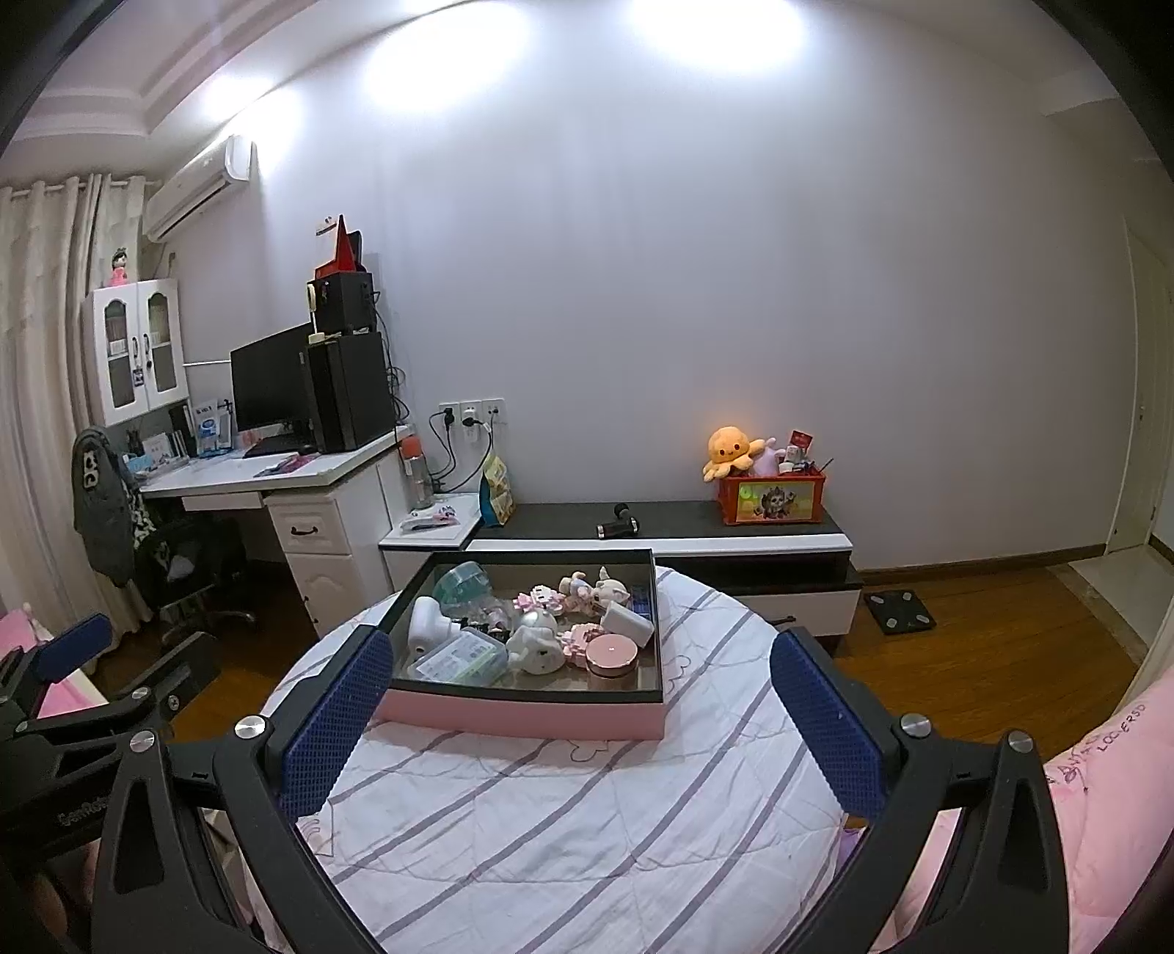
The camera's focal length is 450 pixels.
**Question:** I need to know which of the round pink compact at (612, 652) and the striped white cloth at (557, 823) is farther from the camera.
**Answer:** The round pink compact.

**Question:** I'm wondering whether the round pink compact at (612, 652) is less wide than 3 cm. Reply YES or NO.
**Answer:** NO.

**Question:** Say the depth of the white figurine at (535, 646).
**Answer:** 15.9 in.

